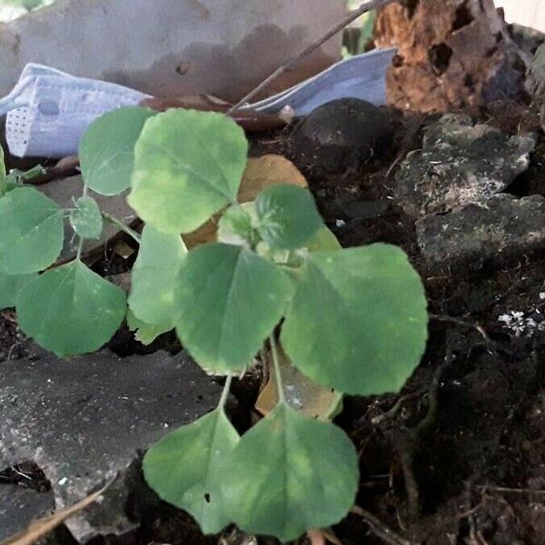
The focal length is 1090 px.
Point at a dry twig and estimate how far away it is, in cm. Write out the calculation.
Position in the image: (381, 528)
Endpoints: (352, 507), (411, 544)
Span in pixels = sqrt((411 - 352)**2 + (544 - 507)**2) = 70 px
Physical span ~ 2.3 cm
Depth = focal length * physical span / span in pixels = 1090 * 2.3 / 70 = 35.8 cm
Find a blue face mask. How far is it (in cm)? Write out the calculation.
Position in the image: (336, 85)
Endpoints: (254, 109), (389, 65)
Span in pixels = sqrt((389 - 254)**2 + (109 - 65)**2) = 142 px
Physical span ~ 8.0 cm
Depth = focal length * physical span / span in pixels = 1090 * 8.0 / 142 = 61.4 cm
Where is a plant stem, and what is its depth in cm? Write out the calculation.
Position in the image: (277, 371)
Endpoints: (272, 334), (282, 402)
Span in pixels = sqrt((282 - 272)**2 + (402 - 334)**2) = 69 px
Physical span ~ 2.1 cm
Depth = focal length * physical span / span in pixels = 1090 * 2.1 / 69 = 33.2 cm
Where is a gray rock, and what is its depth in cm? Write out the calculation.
Position in the image: (460, 164)
Endpoints: (396, 190), (532, 137)
Span in pixels = sqrt((532 - 396)**2 + (190 - 137)**2) = 146 px
Physical span ~ 6.5 cm
Depth = focal length * physical span / span in pixels = 1090 * 6.5 / 146 = 48.5 cm
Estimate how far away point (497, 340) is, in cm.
40.9
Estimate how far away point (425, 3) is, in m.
0.59
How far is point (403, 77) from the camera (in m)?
0.62
